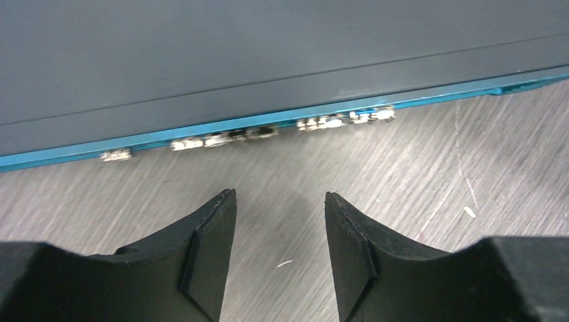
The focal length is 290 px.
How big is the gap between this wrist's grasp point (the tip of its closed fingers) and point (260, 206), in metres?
0.040

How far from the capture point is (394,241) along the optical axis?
8.1cm

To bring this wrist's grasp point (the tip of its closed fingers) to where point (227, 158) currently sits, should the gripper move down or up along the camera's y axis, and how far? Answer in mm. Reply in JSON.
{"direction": "up", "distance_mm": 21}

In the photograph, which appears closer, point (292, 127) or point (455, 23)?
point (455, 23)

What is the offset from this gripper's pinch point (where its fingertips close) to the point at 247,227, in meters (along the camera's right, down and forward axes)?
(-0.021, 0.024, 0.036)

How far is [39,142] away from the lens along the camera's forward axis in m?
0.144

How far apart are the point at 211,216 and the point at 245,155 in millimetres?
85

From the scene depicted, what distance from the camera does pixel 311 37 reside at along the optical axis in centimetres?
14.5

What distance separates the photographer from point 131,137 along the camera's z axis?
14.5 cm

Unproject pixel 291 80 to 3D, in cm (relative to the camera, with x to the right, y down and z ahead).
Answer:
(0.4, -4.1, 14.4)

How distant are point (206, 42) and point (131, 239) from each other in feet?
0.431

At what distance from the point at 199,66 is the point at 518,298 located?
0.147 meters

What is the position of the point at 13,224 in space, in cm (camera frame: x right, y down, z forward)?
(-17.6, 4.0, 18.6)

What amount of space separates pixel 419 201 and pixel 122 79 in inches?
7.32

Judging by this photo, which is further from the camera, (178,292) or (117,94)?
(117,94)

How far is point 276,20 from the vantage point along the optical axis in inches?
5.72

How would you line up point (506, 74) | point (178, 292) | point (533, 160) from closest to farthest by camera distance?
1. point (178, 292)
2. point (506, 74)
3. point (533, 160)

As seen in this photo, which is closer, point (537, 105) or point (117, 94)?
point (117, 94)

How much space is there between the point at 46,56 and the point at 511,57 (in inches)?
9.24

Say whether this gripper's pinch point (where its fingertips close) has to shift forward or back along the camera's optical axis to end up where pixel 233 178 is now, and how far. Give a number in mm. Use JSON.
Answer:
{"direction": "forward", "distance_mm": 37}

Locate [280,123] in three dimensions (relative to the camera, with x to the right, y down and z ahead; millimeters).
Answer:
(-2, -21, 153)

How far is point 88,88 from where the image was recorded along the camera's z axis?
14.5cm

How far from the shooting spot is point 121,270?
4.6cm

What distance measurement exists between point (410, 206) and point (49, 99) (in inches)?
8.36

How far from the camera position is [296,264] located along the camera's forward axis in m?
0.185

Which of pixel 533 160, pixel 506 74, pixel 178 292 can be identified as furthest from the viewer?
pixel 533 160

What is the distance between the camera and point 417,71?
0.144 meters
